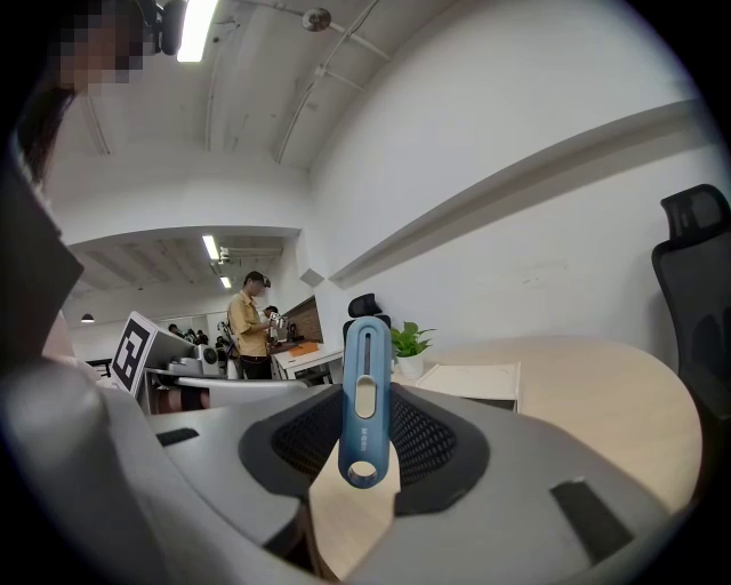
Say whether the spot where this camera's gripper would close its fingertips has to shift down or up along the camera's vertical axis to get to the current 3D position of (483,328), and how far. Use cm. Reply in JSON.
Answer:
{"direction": "down", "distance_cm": 13.3}

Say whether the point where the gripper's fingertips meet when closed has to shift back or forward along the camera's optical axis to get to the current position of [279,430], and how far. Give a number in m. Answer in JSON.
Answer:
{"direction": "back", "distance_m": 0.056}

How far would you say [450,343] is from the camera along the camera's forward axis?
3.192 feet

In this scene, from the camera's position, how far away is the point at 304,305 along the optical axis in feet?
10.40

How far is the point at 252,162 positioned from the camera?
1.60 metres

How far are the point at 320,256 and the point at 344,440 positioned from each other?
193.4 cm

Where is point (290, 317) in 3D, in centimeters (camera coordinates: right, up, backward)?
(-187.6, -58.1, -409.6)

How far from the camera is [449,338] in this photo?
0.98m

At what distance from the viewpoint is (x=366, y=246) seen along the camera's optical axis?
129.4 centimetres

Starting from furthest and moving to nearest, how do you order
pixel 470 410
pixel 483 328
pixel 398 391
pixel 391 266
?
1. pixel 391 266
2. pixel 483 328
3. pixel 398 391
4. pixel 470 410

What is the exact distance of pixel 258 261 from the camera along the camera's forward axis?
14.578ft

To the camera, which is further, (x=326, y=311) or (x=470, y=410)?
(x=326, y=311)

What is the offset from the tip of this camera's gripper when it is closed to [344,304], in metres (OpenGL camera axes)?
(-0.234, -0.068, -1.849)

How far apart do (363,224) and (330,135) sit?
1.37 m

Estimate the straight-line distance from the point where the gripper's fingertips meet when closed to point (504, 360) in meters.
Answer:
0.72

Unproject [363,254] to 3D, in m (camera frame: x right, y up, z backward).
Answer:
(-0.013, 0.314, -1.333)

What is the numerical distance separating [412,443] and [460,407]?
31mm

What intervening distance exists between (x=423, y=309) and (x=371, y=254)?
0.59 meters

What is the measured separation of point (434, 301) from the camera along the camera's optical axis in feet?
3.42

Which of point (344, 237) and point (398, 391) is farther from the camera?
point (344, 237)

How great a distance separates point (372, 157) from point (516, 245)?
114.4 centimetres

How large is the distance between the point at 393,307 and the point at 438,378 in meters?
0.92

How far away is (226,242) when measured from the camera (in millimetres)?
3011

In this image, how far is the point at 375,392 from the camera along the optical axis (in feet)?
0.32

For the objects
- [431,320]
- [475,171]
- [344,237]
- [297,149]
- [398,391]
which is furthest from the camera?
[297,149]

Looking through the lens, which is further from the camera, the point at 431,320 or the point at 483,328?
the point at 431,320

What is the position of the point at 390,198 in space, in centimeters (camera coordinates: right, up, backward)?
(16.3, 63.4, -104.6)
